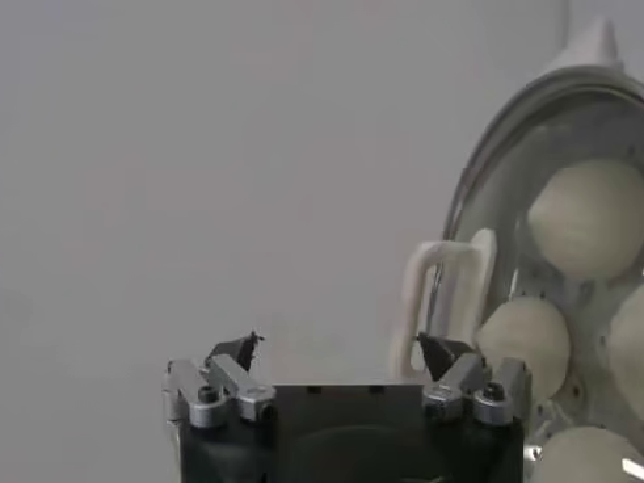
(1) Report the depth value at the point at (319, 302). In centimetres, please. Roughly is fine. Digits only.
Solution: 59
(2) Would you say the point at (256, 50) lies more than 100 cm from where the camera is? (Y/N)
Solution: N
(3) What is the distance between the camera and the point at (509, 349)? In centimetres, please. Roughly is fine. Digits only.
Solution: 32
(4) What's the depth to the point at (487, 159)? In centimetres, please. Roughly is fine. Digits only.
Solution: 33
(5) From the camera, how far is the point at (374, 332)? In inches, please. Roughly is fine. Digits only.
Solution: 23
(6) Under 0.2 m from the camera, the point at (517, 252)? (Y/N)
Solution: N
